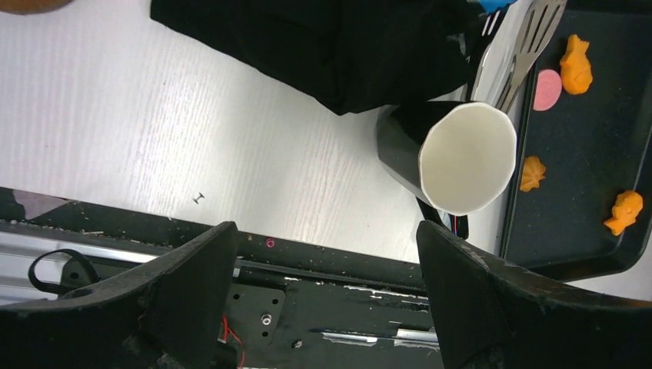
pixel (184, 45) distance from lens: 27 centimetres
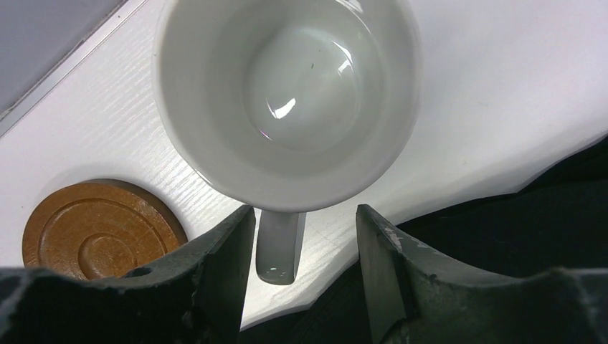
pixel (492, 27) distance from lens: 17 centimetres
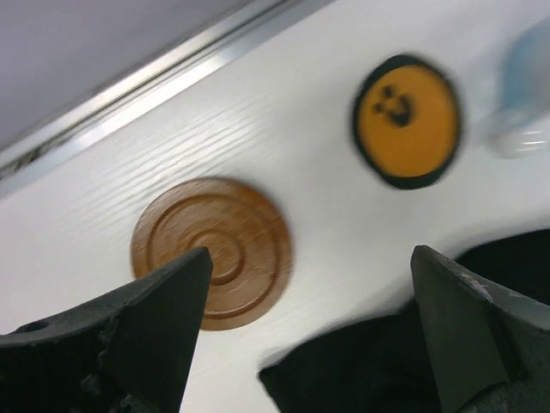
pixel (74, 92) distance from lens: 25 centimetres
